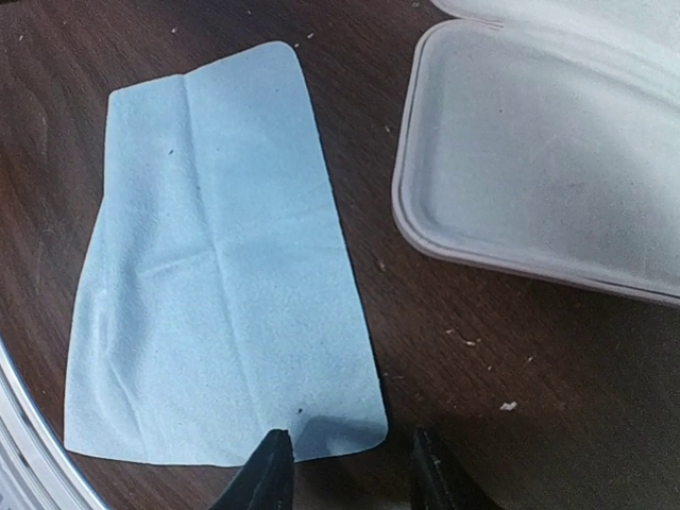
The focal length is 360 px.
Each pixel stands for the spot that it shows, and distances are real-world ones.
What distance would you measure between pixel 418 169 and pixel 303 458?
0.297ft

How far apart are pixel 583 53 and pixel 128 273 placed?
168mm

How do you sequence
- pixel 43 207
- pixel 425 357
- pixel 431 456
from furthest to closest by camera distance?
1. pixel 43 207
2. pixel 425 357
3. pixel 431 456

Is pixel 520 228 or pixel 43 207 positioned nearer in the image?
pixel 520 228

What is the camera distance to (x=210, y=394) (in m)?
0.103

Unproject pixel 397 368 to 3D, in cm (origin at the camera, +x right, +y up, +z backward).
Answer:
(1.5, -3.2, -9.7)

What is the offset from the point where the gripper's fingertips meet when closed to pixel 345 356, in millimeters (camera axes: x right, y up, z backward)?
(-2, 25, -6)

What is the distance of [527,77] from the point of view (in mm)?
92

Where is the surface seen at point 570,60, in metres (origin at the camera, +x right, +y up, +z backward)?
(0.070, 0.060, -0.086)

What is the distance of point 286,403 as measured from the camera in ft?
0.328

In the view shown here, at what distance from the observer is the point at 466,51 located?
9.1 cm

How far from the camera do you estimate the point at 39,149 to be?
0.120 m

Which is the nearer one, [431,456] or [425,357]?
[431,456]

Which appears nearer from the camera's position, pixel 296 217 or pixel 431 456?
pixel 431 456

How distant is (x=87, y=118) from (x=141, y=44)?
38mm

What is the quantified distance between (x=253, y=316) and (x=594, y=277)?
100 mm

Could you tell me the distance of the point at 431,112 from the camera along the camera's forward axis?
0.297 feet

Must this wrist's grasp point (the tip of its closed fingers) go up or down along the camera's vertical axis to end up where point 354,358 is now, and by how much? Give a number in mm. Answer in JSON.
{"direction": "up", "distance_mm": 25}

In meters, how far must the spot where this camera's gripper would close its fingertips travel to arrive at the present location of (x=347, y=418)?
0.008

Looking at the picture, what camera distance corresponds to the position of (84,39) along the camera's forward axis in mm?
121

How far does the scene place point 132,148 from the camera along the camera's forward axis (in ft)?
0.361

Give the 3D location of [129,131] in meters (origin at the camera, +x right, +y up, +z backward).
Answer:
(-0.079, 0.044, -0.111)

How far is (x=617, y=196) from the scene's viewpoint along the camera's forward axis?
8.8 centimetres

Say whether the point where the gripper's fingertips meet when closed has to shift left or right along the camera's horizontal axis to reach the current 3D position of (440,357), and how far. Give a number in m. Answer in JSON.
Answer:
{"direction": "right", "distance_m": 0.025}

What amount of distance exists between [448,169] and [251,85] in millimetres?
68

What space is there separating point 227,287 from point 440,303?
6.2cm

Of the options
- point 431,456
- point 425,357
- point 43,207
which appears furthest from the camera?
point 43,207
